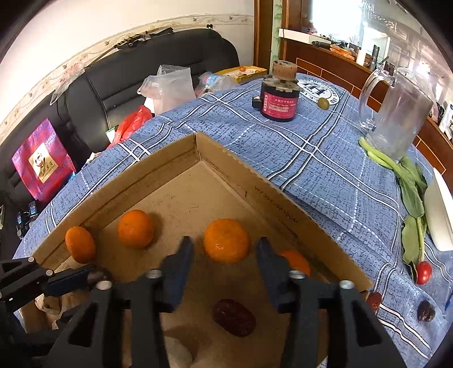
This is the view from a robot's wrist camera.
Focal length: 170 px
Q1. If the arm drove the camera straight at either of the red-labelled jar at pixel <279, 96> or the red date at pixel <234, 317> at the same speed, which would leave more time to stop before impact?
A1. The red-labelled jar.

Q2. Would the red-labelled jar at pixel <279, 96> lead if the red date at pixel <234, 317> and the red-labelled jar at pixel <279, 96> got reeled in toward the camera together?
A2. No.

